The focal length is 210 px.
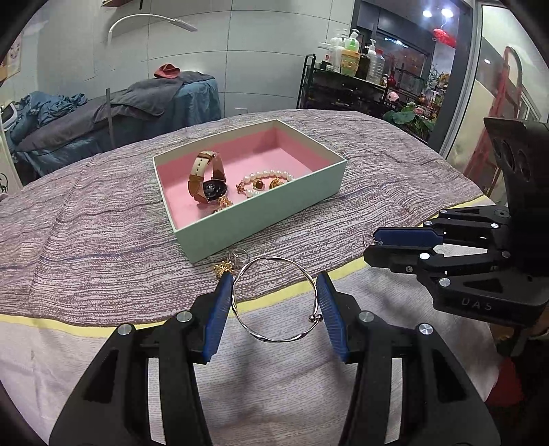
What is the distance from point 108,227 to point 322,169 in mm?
265

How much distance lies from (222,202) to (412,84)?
17.278 ft

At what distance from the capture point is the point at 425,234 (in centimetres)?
13.2

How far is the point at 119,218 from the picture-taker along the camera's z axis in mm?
222

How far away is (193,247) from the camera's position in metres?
0.176

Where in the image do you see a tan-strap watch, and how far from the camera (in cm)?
[209,185], 25.2 cm

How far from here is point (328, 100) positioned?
2.547 ft

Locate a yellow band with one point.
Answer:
(83, 331)

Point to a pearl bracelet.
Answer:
(267, 178)

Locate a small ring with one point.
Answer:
(228, 264)

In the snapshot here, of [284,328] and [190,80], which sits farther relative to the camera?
[190,80]

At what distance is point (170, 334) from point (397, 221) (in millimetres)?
255

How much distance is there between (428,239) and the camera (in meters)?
0.131

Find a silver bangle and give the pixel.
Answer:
(274, 338)

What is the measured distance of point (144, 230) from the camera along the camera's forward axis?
0.699 feet

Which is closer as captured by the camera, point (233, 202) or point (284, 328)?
point (284, 328)

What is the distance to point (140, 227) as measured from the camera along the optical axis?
21.5 centimetres

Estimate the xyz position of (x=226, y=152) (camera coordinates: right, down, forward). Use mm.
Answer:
(-69, -102, 296)

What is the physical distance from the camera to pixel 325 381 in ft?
0.379

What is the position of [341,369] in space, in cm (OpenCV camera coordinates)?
(5.0, 10.9, 12.1)

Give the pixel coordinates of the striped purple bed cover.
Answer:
(85, 240)

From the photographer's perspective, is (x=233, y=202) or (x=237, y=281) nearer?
(x=237, y=281)

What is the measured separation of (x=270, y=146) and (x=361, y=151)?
0.529ft
